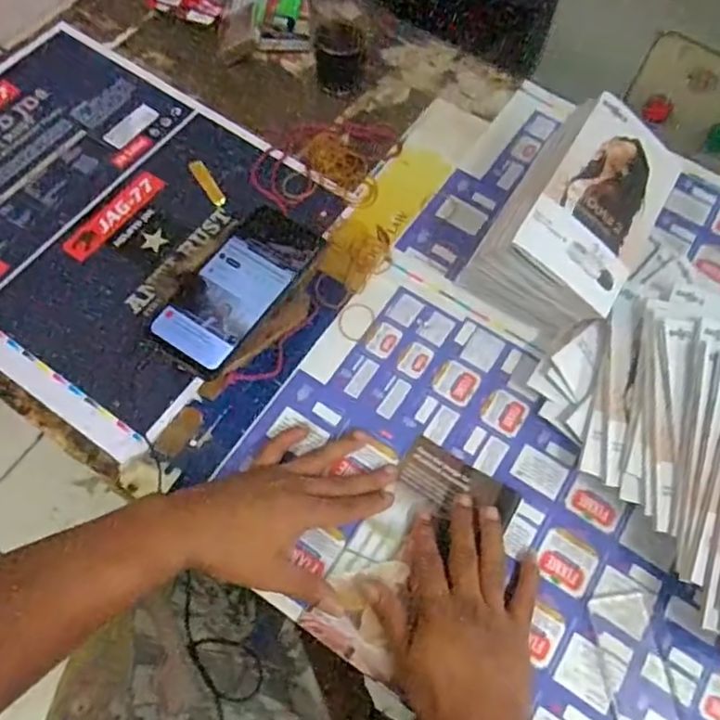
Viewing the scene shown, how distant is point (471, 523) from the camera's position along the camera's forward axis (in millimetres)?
480

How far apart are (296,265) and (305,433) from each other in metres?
0.14

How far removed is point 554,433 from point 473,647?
191 millimetres

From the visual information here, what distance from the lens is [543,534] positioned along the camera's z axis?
0.49 meters

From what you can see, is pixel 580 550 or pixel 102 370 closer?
pixel 580 550

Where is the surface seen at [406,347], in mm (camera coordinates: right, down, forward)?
(43, -11, 559)

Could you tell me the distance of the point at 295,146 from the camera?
0.65 meters

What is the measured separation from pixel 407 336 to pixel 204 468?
212 millimetres

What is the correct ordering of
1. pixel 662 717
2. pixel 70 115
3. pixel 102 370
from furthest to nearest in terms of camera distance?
pixel 70 115, pixel 102 370, pixel 662 717

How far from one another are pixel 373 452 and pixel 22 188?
17.19 inches

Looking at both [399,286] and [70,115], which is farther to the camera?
[70,115]

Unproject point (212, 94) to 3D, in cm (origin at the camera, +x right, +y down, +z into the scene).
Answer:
(-16.4, -29.7, 68.7)

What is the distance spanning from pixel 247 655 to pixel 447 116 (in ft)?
1.83

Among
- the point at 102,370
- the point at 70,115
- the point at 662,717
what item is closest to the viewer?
the point at 662,717

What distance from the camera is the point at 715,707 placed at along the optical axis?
45.1 centimetres

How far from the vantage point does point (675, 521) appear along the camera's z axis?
0.46m

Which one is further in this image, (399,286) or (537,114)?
(537,114)

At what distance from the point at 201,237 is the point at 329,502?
29.1cm

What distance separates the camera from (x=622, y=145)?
526 mm

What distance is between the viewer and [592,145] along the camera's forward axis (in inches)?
20.23

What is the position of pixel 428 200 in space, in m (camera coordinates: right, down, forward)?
(0.069, -0.161, 0.623)

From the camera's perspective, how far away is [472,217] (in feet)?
2.02

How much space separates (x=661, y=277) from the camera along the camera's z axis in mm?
563
